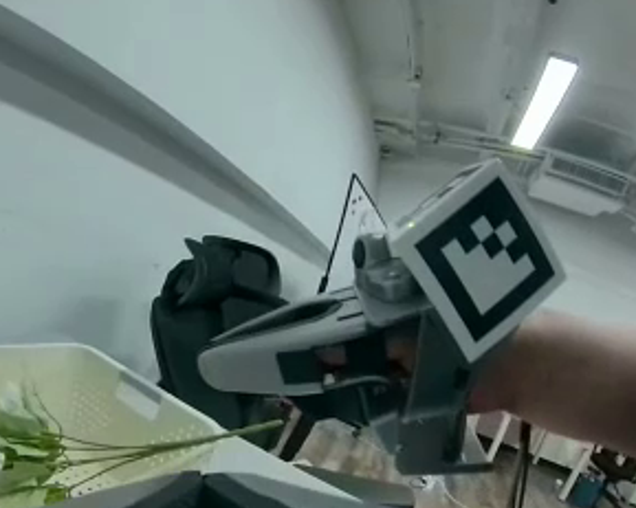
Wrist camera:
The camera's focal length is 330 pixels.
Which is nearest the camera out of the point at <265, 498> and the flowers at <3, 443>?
point at <265, 498>

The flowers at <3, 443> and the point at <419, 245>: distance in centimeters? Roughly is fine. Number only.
34

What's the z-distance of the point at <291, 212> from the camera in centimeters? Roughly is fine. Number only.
207

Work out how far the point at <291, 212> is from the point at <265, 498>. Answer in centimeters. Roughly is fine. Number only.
203

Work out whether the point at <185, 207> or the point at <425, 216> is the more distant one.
point at <185, 207>

